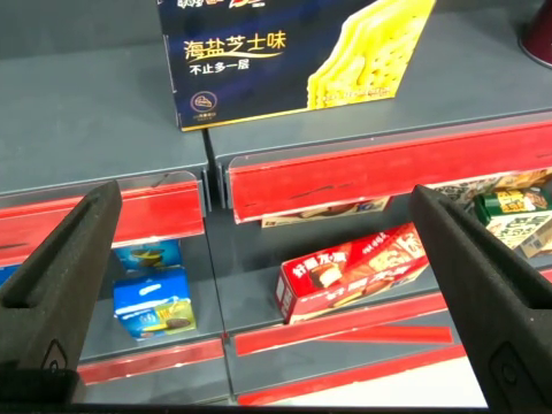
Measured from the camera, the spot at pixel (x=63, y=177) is 8.9 inches away.
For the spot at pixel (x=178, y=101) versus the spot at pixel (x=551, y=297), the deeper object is the spot at pixel (x=178, y=101).
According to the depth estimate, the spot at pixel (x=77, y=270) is 3.3 inches from the camera.
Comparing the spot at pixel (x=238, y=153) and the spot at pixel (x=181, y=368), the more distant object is the spot at pixel (x=181, y=368).
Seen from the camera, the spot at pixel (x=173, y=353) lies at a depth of 21.7 inches.
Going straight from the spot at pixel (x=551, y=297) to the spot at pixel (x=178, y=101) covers 8.2 inches.
